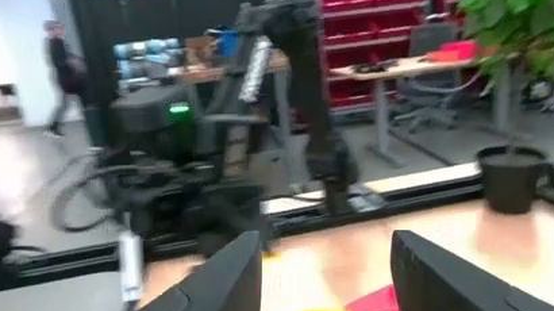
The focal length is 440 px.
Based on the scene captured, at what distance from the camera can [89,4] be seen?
63.7cm

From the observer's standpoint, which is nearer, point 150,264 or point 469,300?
point 469,300

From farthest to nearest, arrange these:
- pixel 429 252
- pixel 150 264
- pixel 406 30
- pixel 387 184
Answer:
1. pixel 406 30
2. pixel 387 184
3. pixel 150 264
4. pixel 429 252

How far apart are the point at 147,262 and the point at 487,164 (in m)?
0.61

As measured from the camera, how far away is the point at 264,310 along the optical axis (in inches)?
23.12

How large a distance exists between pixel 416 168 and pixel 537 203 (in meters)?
2.57

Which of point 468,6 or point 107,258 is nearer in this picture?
point 468,6

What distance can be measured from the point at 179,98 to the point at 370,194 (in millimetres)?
507

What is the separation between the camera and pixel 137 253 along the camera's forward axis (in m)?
0.69

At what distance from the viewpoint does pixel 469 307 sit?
67 mm

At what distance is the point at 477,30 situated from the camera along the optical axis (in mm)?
660

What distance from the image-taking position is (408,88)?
415.4 centimetres

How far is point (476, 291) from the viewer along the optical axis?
2.77 inches

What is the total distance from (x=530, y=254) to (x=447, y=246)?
0.11 meters

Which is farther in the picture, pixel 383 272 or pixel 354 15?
pixel 354 15

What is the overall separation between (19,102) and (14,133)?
40.0 centimetres

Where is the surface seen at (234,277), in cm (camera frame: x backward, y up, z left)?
(-7.6, -2.2, 0.7)

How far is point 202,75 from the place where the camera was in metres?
2.78

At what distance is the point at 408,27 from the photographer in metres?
4.34

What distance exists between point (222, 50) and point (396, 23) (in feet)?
6.57

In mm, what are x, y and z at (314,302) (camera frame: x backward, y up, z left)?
(-588, -200, -51)

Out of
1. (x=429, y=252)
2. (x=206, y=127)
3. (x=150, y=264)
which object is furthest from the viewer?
(x=150, y=264)

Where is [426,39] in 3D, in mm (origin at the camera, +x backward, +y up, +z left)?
(-3877, 1013, -1316)
